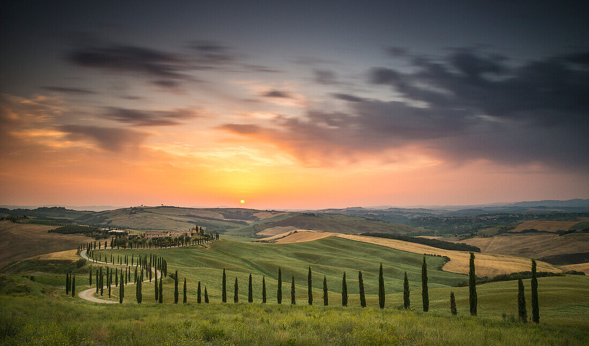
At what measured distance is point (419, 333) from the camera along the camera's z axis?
16734 mm

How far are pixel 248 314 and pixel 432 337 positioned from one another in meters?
16.0

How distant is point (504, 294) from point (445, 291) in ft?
45.1

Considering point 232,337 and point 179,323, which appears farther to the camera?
point 179,323

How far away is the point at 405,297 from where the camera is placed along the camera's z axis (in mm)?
41031

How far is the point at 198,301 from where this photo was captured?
52.6 meters

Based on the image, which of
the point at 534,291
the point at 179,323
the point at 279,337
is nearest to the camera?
the point at 279,337

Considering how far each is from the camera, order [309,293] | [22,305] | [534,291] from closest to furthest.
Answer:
[22,305]
[534,291]
[309,293]

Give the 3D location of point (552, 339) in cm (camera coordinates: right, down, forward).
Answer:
(1465, 948, 1766)

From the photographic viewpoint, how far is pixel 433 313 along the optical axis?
33094 mm

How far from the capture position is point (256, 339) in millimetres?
14797

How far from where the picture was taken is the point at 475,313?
3397 cm

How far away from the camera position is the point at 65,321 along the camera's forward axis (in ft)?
61.5

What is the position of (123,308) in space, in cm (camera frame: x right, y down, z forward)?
(-1761, 1402, 3209)

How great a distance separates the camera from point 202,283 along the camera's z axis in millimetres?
72188

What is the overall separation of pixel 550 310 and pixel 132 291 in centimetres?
6789

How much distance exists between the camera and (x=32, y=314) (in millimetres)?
20422

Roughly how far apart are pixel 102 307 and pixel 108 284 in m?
35.8

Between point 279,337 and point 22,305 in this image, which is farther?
point 22,305

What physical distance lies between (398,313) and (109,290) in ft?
184

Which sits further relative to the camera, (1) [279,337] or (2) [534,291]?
(2) [534,291]

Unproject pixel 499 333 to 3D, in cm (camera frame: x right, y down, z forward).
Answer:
(1216, 950, 1841)

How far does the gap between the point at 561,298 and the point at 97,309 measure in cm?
5172
